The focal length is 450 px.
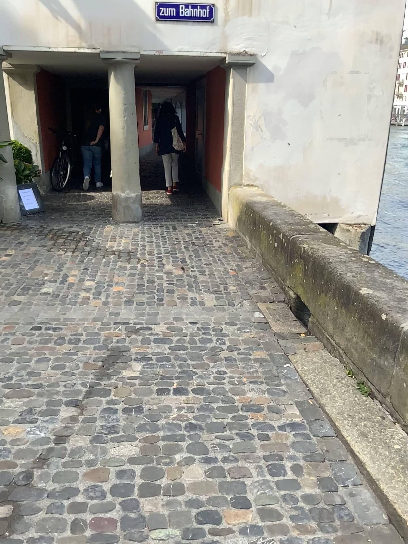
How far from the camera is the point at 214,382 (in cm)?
284

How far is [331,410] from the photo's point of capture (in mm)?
2553

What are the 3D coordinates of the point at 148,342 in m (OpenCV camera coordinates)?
(-0.39, 0.55, 3.28)

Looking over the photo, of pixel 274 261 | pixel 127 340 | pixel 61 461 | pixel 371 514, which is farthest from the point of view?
pixel 274 261

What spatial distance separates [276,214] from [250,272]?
2.29ft

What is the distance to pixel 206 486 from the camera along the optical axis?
6.60 feet

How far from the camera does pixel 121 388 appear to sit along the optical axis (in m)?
2.71

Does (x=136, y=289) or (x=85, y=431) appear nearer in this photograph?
(x=85, y=431)

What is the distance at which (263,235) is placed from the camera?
15.9ft

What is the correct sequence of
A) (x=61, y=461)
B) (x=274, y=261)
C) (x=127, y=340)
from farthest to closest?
(x=274, y=261) > (x=127, y=340) > (x=61, y=461)

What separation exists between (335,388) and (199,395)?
2.75ft

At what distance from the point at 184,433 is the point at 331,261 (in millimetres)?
1660

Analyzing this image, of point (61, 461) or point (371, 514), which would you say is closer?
point (371, 514)

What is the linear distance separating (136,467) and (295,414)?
37.3 inches

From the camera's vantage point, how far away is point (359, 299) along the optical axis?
275 cm

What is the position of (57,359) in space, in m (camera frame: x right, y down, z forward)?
(-0.96, 0.61, 2.99)

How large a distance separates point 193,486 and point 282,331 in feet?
5.81

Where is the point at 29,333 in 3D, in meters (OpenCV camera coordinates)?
(-1.27, 0.50, 3.32)

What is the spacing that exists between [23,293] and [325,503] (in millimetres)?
3103

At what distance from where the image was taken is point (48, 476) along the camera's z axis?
2025 mm

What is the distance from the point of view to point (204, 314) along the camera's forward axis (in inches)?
149

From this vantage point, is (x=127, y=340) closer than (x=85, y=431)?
No

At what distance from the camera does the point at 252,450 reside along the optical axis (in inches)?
89.3
